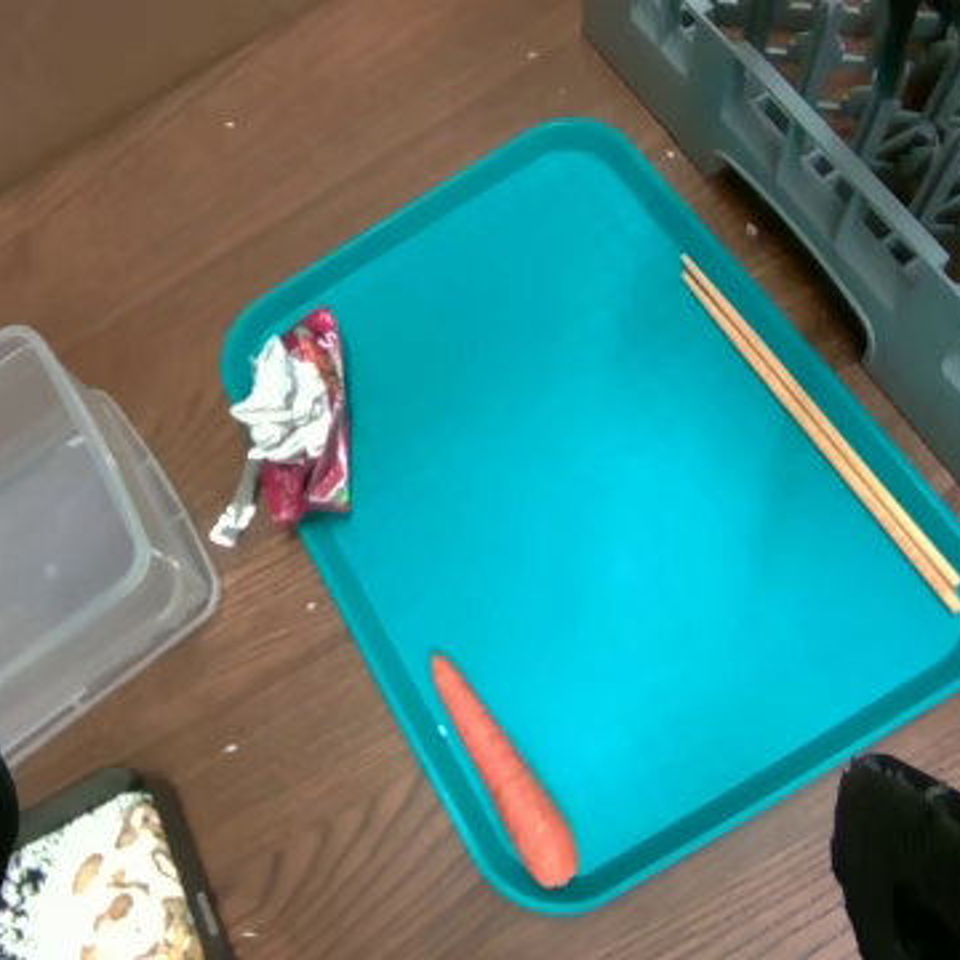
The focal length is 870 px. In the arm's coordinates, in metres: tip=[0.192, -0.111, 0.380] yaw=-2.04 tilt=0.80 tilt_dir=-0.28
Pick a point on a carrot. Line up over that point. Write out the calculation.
Carrot: at (540, 830)
Going straight down, the gripper lands at: (563, 781)
Error right in the image ≈ -0.011 m
Error up in the image ≈ -0.024 m
Image right, in the arm's axes = (cos(yaw), sin(yaw)) = (cos(-2.04), sin(-2.04)) = (-0.452, -0.892)
Image up, in the arm's axes = (-sin(yaw), cos(yaw)) = (0.892, -0.452)
Move = error right * image right + error up * image up = -0.011 * (-0.452, -0.892) + (-0.024) * (0.892, -0.452) = (-0.016, 0.021) m
Target = tip + move = (0.192, -0.111) + (-0.016, 0.021) = (0.176, -0.090) m
Length of the move = sqrt((-0.016)^2 + 0.021^2) = 0.026 m
Already lined up (within 0.02 m)? 0.026 >= 0.02, so no
